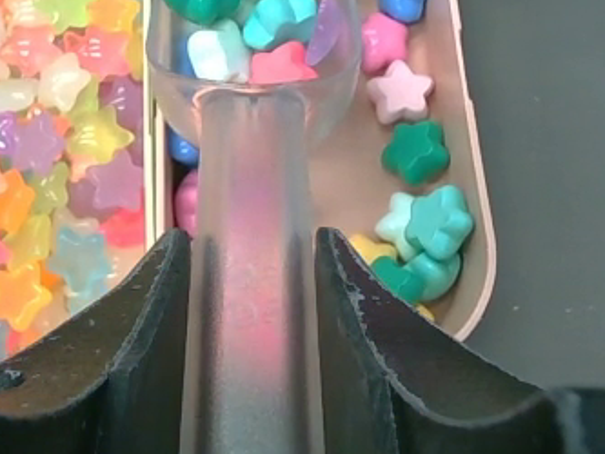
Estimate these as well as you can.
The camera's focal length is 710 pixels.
Check whether the distance from the camera to the spot at (278, 353) is below 7 centimeters. Yes or no?
No.
Which one is more in the foreground, the spot at (382, 137) or the spot at (109, 336)?
The spot at (109, 336).
How far off is the spot at (373, 300) from whoever took this picture (cm)?
11.0 centimeters.
Find the depth of the spot at (146, 209). (Unit: cm)
21.3 centimeters.
How far does the spot at (487, 8) lie from the point of view of this shot (cm)?
28.2 centimeters.
Depth reading at the spot at (404, 9) (cm)?
25.4 centimeters.
